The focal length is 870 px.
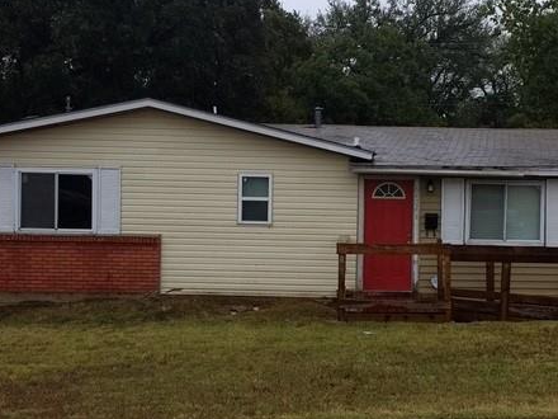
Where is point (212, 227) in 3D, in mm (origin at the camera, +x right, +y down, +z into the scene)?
(-1164, 325, 15423)

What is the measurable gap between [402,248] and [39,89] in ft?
64.0

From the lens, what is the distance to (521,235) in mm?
15333

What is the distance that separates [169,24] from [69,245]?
667 inches

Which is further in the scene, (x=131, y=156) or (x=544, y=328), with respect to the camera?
(x=131, y=156)

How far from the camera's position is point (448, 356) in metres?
9.45

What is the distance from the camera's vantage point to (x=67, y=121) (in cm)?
1532

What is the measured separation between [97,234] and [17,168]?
180 centimetres

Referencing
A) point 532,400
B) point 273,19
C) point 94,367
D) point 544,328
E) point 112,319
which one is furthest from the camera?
point 273,19

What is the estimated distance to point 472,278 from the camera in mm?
15373

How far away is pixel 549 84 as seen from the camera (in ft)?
89.7

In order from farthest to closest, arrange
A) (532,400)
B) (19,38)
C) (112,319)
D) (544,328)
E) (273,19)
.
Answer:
(273,19) > (19,38) > (112,319) > (544,328) > (532,400)

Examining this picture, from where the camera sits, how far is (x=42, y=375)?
9.21 m

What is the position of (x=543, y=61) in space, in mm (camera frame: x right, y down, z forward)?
(8521, -4774, 27308)

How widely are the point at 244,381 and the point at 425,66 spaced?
30.7 m

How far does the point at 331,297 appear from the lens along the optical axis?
1526cm

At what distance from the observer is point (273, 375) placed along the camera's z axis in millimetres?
8780

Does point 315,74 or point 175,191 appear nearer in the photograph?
point 175,191

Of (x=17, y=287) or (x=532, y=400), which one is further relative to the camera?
(x=17, y=287)

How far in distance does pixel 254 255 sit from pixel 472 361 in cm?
673

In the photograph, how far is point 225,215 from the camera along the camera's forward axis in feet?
50.6

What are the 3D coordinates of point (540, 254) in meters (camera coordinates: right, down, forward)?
(3.96, 0.68, 12.81)

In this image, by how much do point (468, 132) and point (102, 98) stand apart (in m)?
15.6
